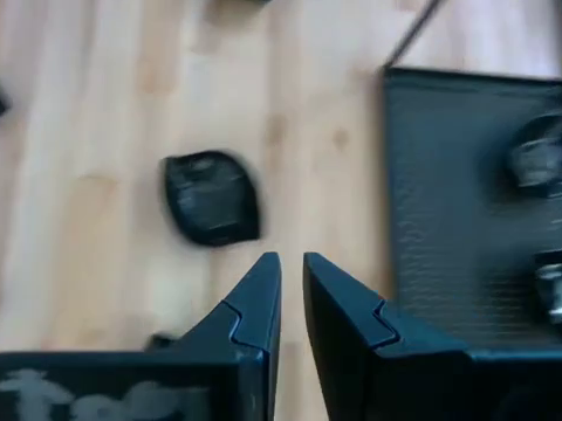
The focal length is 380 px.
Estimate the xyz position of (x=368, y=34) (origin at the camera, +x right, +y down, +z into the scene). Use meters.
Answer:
(0.097, -0.196, 0.427)

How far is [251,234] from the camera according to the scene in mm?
334

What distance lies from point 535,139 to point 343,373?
433 mm

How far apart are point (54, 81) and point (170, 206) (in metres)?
0.182

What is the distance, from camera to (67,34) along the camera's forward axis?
1.231 feet

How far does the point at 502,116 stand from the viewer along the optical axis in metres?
0.425

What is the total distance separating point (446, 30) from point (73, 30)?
0.409 metres

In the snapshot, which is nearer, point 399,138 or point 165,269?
point 165,269

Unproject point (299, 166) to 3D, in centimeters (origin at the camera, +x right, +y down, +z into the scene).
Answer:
(1.8, -4.4, 38.1)

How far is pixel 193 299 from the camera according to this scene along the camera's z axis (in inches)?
13.36

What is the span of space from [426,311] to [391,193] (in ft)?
0.386

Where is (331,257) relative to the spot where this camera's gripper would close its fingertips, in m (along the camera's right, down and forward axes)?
(0.042, 0.027, 0.256)

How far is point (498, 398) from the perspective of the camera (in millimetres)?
36

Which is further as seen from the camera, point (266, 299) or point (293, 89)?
point (293, 89)

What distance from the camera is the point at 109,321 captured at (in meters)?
0.325

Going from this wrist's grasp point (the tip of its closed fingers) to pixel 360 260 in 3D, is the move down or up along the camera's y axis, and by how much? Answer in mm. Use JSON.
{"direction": "down", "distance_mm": 30}

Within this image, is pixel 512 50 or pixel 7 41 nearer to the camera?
pixel 7 41

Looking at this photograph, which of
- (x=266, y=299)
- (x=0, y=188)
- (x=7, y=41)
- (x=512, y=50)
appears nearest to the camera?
(x=266, y=299)

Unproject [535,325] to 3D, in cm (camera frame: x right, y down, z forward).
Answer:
(24.6, 11.2, 37.7)

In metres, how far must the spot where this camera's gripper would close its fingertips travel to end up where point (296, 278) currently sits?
0.252

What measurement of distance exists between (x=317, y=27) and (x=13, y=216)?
0.361m

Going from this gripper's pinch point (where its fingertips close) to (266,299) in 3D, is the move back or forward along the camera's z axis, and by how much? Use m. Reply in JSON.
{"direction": "back", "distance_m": 0.034}

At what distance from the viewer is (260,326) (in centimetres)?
6.6

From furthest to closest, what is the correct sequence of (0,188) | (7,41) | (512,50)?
(512,50) → (7,41) → (0,188)

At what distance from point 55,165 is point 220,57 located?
19.5 cm

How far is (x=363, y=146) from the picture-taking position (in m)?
0.396

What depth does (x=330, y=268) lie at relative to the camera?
0.310ft
